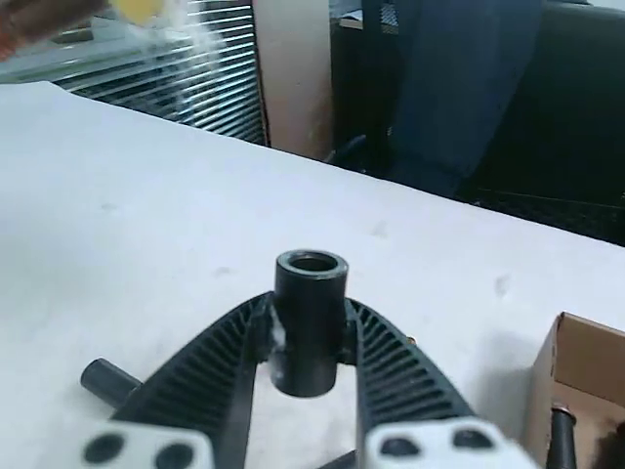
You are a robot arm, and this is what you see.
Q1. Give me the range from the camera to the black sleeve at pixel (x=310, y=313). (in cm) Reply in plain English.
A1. From the lens, the black sleeve at pixel (x=310, y=313) is about 11.5 cm away.

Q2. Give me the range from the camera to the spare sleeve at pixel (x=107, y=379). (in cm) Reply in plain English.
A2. From the lens, the spare sleeve at pixel (x=107, y=379) is about 23.5 cm away.

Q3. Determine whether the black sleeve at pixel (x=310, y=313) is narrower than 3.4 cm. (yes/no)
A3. Yes.

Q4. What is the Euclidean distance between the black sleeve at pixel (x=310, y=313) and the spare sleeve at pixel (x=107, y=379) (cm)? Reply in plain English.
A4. Measured point to point, the black sleeve at pixel (x=310, y=313) and the spare sleeve at pixel (x=107, y=379) are 17.3 cm apart.

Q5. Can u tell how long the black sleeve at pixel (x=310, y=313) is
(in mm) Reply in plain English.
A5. Lengthwise, the black sleeve at pixel (x=310, y=313) comes in at around 41 mm.

